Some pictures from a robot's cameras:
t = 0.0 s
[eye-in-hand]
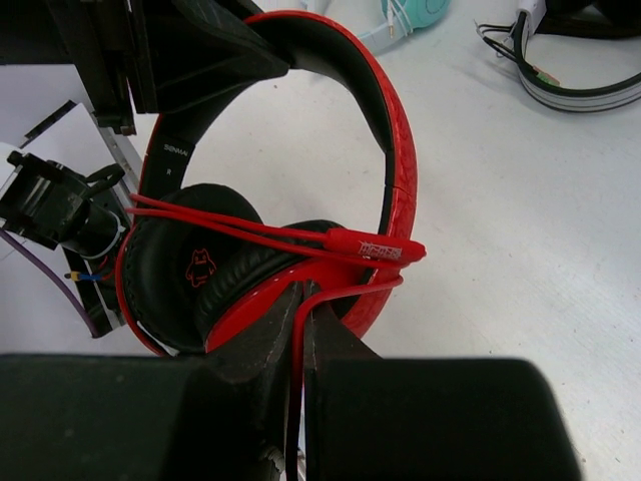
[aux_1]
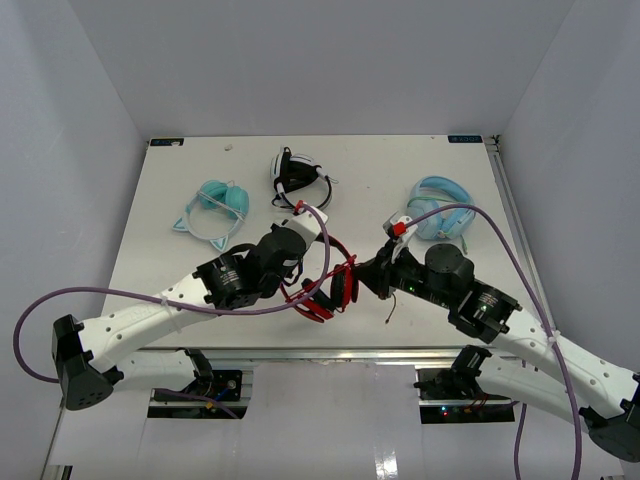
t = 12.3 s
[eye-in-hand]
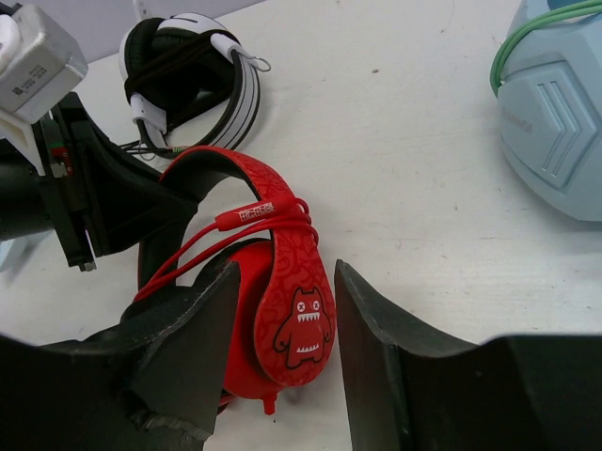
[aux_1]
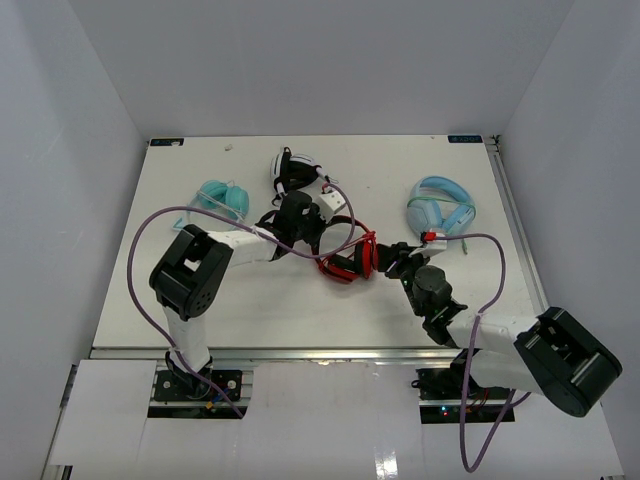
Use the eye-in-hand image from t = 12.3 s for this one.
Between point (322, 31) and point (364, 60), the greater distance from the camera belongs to point (322, 31).
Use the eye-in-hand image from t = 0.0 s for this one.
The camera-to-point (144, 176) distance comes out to 236 millimetres.
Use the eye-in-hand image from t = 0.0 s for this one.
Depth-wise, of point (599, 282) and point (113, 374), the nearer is point (113, 374).
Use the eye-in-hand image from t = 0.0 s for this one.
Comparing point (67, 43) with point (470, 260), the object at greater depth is point (470, 260).
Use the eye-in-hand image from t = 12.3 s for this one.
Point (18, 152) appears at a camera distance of 214 millimetres.
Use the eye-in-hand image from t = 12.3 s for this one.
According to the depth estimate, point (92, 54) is 686 millimetres from the camera.
